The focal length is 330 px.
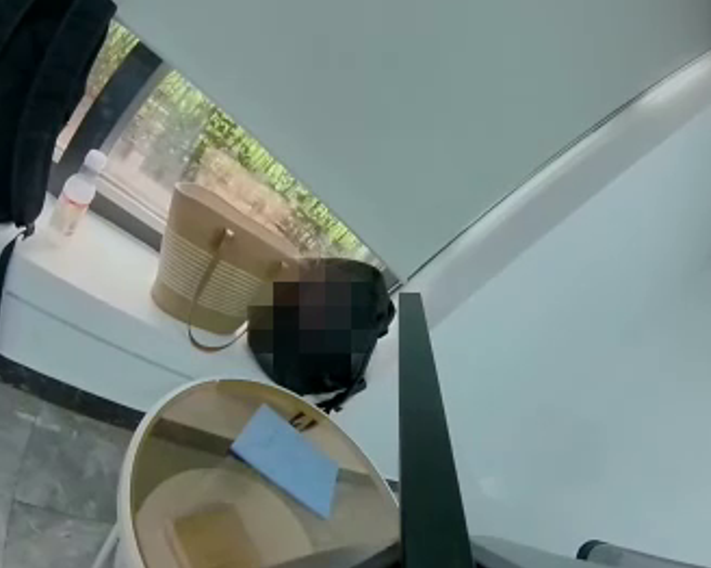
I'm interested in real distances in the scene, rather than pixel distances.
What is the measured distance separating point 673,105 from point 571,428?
158.5 cm

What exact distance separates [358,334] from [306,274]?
9.28 inches

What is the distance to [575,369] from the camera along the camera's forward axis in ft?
4.660

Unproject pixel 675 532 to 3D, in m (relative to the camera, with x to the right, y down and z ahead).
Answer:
(1.426, 1.055, 0.747)

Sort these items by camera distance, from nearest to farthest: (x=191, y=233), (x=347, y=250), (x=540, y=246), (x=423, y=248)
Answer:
(x=191, y=233)
(x=540, y=246)
(x=423, y=248)
(x=347, y=250)

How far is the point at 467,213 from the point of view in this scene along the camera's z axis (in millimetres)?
1079

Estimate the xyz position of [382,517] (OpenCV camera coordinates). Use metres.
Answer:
(0.045, 0.573, 0.683)

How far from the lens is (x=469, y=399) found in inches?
48.39

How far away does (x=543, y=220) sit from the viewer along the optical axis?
0.942m

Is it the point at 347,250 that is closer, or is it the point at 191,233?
the point at 191,233

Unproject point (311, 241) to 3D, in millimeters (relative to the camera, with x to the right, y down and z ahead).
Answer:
(-169, -162, 1307)

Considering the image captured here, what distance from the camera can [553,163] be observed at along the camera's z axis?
1.052 metres

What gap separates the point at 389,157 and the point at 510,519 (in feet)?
5.765

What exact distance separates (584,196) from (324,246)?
0.914m

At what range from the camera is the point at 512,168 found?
1028 millimetres

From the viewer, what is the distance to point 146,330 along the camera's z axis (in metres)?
0.726

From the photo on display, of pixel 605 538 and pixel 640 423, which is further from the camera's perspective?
pixel 640 423

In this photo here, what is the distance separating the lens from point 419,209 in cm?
102.6

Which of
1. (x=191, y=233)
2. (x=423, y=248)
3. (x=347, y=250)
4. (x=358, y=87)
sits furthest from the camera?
(x=347, y=250)

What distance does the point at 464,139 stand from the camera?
942 millimetres

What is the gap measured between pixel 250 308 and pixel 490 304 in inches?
27.74

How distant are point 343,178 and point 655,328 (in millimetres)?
1787

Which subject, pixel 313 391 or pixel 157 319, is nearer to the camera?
pixel 157 319
